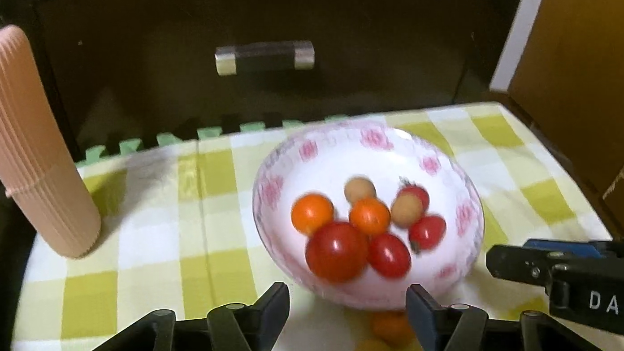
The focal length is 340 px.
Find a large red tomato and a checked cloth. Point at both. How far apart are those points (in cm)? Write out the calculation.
Large red tomato: pixel (335, 251), depth ≈ 20.7 cm
Checked cloth: pixel (162, 225), depth ≈ 24.4 cm
Difference in the image plane ≈ 14.4 cm
Depth difference = 24.4 - 20.7 = 3.7 cm
Straight-line distance = sqrt(difference in the image plane^2 + depth difference^2) = sqrt(14.4^2 + 3.7^2) = 14.9 cm
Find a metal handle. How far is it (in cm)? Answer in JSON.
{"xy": [264, 56], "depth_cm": 26.1}
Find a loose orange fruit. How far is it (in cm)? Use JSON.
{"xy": [391, 325], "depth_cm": 20.2}
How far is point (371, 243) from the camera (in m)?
0.230
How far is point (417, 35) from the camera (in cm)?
29.8
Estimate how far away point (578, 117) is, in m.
0.645
